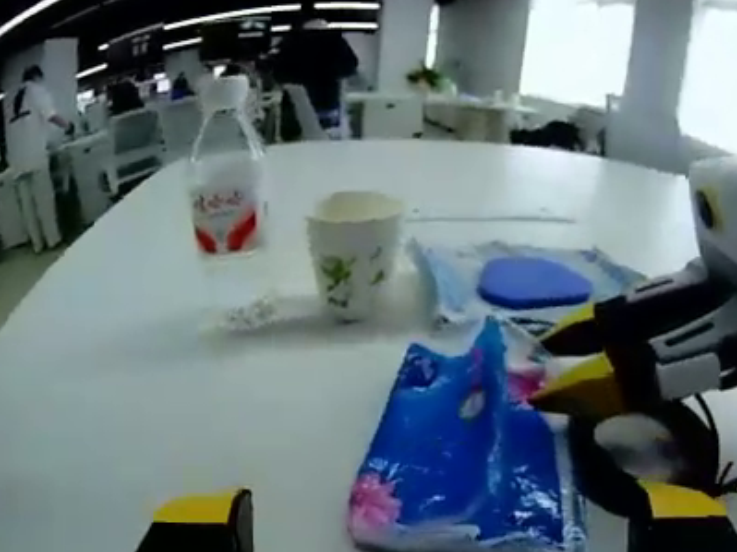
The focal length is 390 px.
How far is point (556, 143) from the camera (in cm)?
231.7
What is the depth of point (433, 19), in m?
4.45
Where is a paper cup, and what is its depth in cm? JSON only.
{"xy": [353, 252], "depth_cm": 24.6}
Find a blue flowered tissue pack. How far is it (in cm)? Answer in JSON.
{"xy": [468, 468], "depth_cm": 17.0}
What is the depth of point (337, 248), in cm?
24.3
